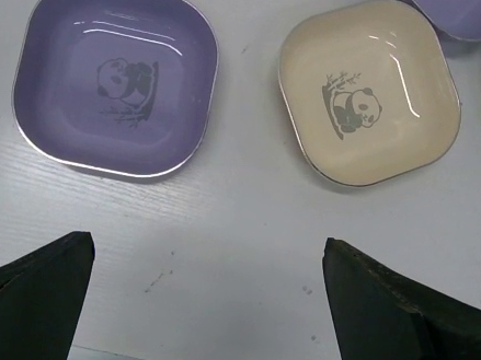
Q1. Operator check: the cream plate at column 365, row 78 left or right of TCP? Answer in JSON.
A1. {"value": "right"}

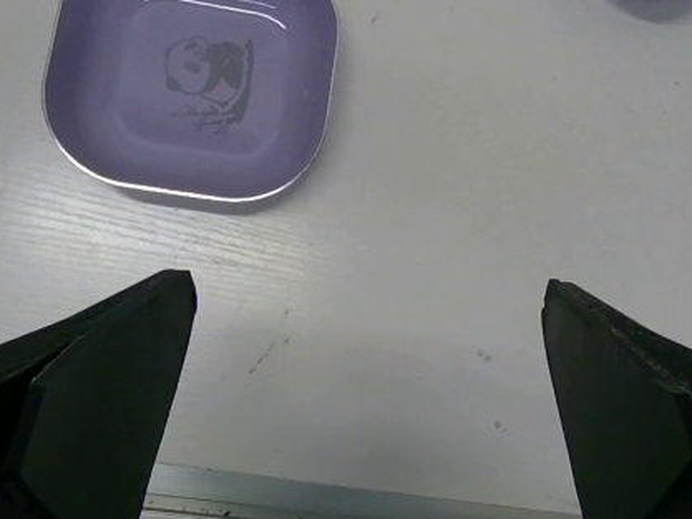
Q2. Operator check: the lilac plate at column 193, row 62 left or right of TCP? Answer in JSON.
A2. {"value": "left"}

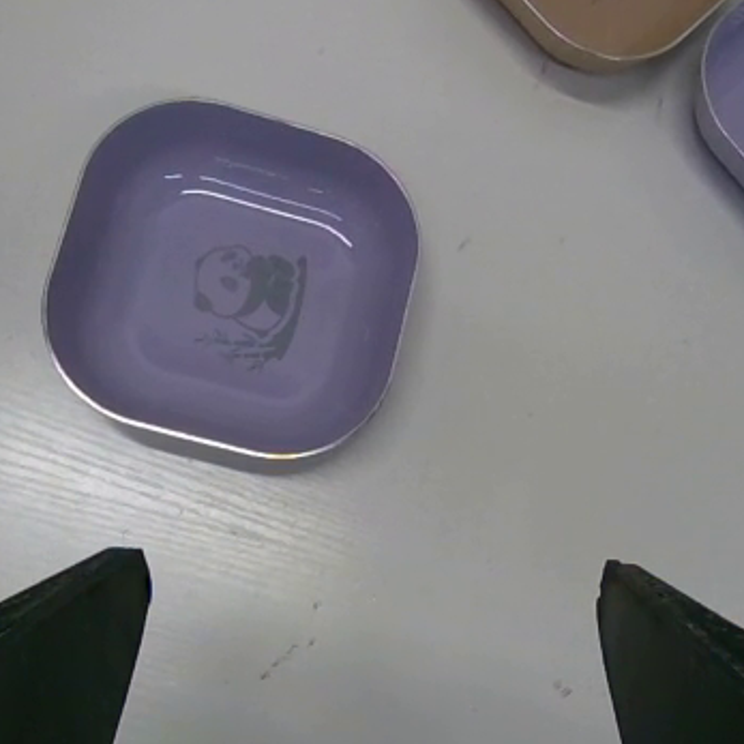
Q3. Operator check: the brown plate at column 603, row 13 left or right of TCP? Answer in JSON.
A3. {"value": "right"}

